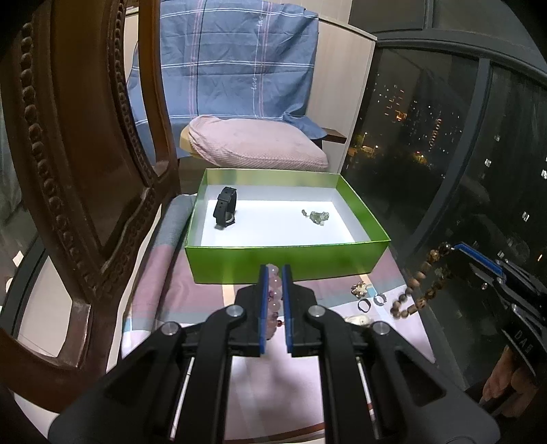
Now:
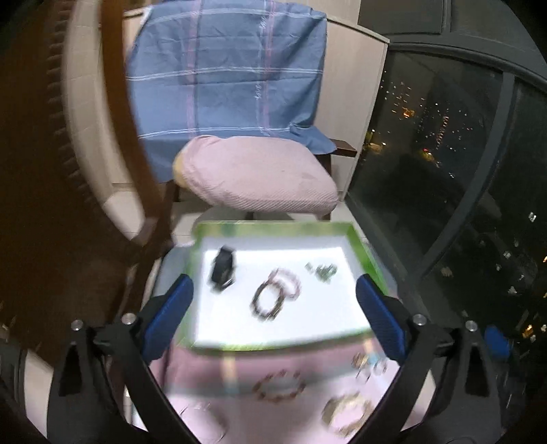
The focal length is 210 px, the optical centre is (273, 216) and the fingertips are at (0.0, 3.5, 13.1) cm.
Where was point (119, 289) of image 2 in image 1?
[135, 200]
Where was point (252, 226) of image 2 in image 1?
[251, 171]
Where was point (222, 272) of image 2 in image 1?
[225, 212]
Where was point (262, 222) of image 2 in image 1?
[260, 170]
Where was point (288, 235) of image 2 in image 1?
[284, 184]
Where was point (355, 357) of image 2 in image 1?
[354, 286]
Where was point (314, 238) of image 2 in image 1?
[308, 188]
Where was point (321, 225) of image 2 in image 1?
[314, 176]
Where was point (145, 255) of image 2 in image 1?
[158, 184]
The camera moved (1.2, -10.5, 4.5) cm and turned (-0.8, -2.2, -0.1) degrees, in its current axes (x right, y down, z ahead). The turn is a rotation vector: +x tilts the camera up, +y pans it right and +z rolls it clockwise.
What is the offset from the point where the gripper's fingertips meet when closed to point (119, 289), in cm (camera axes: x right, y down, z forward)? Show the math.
Same point in image 1: (135, 200)
Lens distortion: too large to triangulate
Estimated depth ≈ 17.8 cm
Right of the camera ≈ -17.3 cm
Down from the camera ≈ 8.2 cm
Offset = (right, down, depth) − fingertips = (-17.3, 8.2, 17.8) − (0.0, 3.5, 13.1) = (-17.3, 4.7, 4.7) cm
If I closed now, would that point be between the fingertips? no
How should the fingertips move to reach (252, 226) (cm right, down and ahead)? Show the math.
Same point in image 1: (251, 171)
Lens distortion: small
Without the rotation = (251, 171) rotated by (0.8, 2.2, 0.1) degrees = (259, 168)
Parallax in y = 168 − 226 = -58 px
Pixels from centre = 168 − 216 = -48 px
Depth = (focal length × move down − pixels from centre × move ahead) / parallax = (210 × (-10.5) − (-48) × 4.5) / (-58) = (-2205 − (-216)) / (-58) = -1989 / (-58) = 34.3 cm
Right of the camera = (x − centre x) × depth / focal length = (252 − 273) × 34.3 / 210 = -3.4 cm
Down from the camera = (y − centre y) × depth / focal length = (226 − 216) × 34.3 / 210 = 1.6 cm
Offset = (right, down, depth) − fingertips = (-3.4, 1.6, 34.3) − (0.0, 3.5, 13.1) = (-3.4, -1.9, 21.2) cm
If I closed now, would that point be between the fingertips? no
